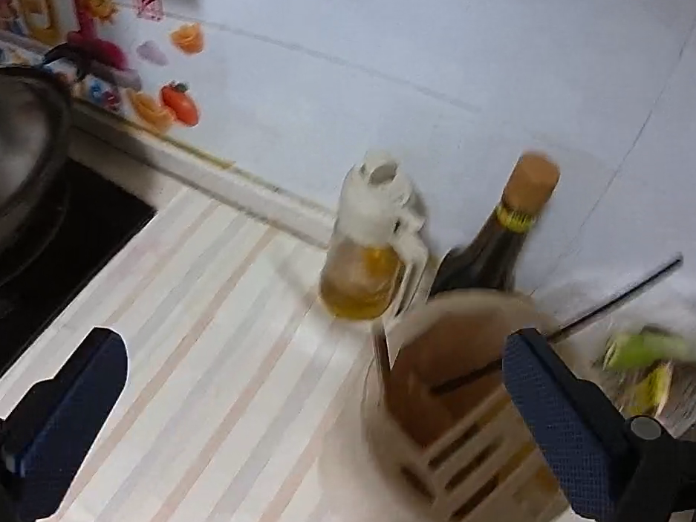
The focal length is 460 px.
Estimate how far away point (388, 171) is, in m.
0.365
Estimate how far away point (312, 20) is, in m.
0.360
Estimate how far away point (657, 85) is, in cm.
24.5
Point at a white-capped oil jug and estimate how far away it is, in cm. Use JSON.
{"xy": [376, 255], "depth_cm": 38.2}
